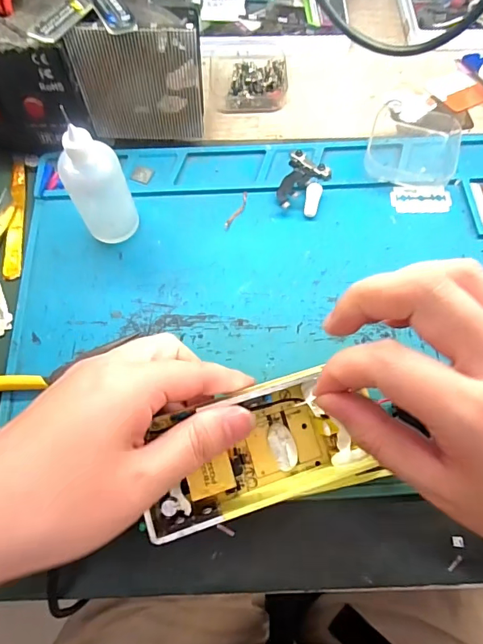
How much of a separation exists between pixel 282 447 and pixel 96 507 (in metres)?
0.10

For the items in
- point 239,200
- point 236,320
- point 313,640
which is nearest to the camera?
point 236,320

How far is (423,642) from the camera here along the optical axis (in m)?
0.42

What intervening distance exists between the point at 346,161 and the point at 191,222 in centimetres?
12.4

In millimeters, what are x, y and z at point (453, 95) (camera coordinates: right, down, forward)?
(174, -187, 357)

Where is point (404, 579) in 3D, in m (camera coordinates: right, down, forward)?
(0.084, 0.133, 0.224)

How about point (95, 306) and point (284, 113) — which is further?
point (284, 113)

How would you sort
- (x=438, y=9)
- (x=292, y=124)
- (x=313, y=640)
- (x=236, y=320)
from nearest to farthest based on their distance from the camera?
(x=236, y=320)
(x=292, y=124)
(x=438, y=9)
(x=313, y=640)

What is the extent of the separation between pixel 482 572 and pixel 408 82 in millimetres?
361

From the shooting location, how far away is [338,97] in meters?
0.36

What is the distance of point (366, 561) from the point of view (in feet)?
0.75

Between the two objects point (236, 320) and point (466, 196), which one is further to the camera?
point (466, 196)

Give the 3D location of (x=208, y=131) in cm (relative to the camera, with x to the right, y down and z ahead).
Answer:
(-2.6, -15.2, 34.6)

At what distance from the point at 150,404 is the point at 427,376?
11.0 cm

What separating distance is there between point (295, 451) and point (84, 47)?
27.1 cm

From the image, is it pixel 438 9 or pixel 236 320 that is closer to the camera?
pixel 236 320

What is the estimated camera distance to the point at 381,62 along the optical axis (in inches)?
14.71

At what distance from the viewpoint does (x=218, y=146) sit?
0.33 meters

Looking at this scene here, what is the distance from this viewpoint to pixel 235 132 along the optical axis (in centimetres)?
34.5

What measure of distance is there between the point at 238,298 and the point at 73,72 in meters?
0.18

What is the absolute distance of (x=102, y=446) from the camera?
0.17 m

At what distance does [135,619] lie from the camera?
1.209 feet

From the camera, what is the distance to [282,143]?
13.08 inches
